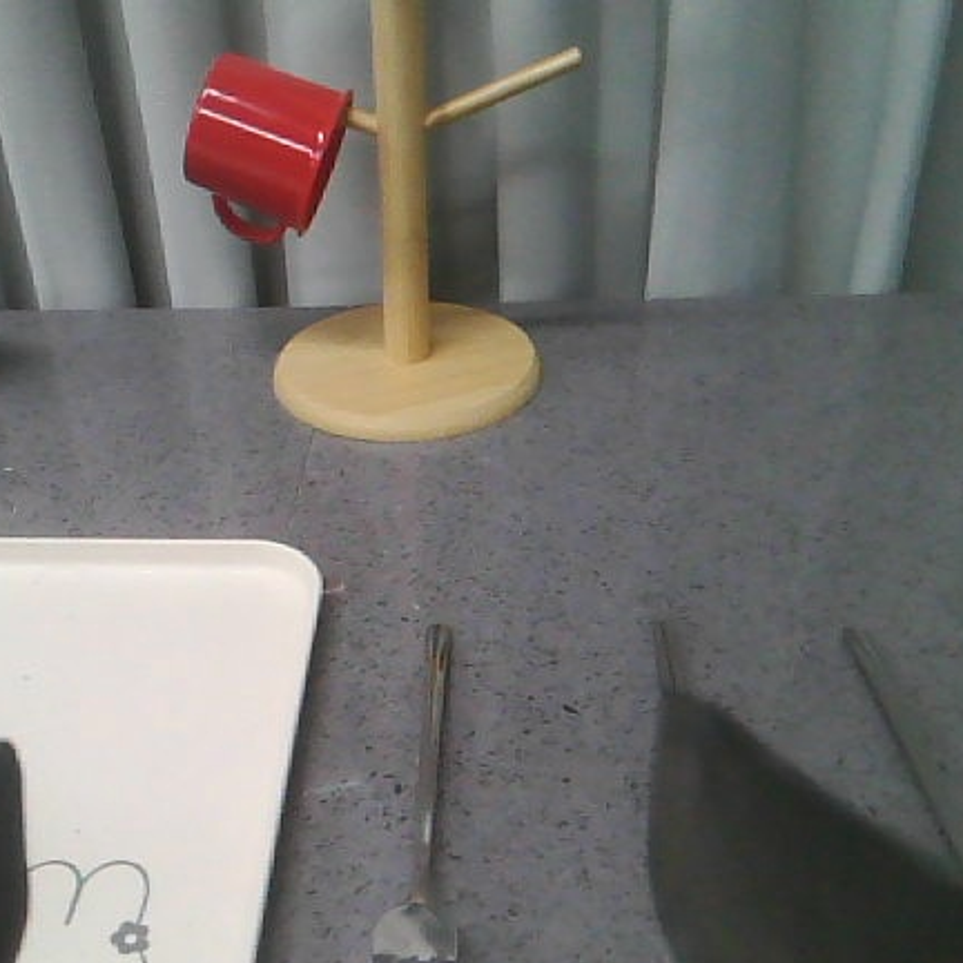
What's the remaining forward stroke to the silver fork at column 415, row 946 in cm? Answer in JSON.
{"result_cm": 15.8}
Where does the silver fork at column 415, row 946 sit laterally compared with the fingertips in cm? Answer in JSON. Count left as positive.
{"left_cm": -2.3}
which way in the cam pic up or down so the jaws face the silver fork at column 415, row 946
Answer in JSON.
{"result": "down"}
